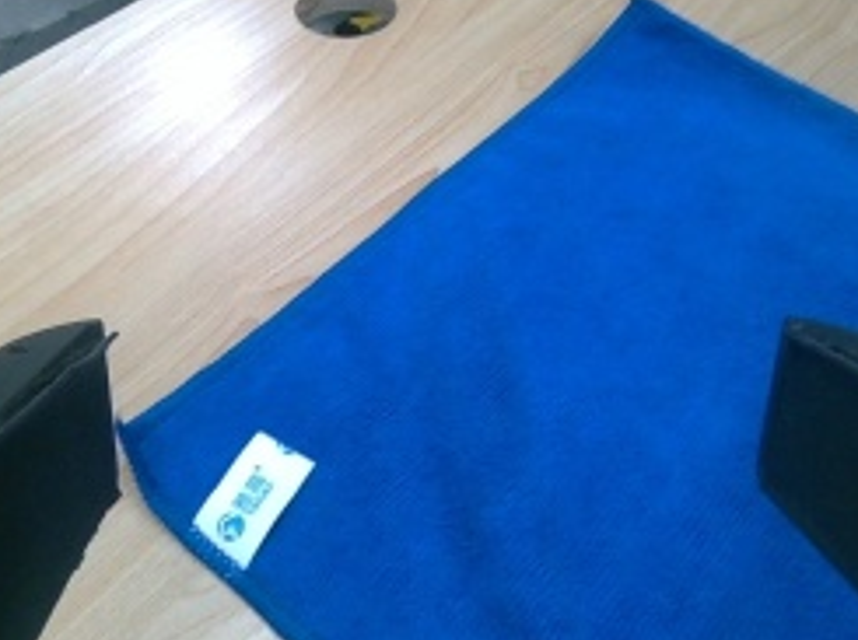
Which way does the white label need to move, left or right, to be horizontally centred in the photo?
right
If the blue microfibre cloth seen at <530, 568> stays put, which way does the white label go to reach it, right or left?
right
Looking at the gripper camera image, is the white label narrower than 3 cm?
Yes.
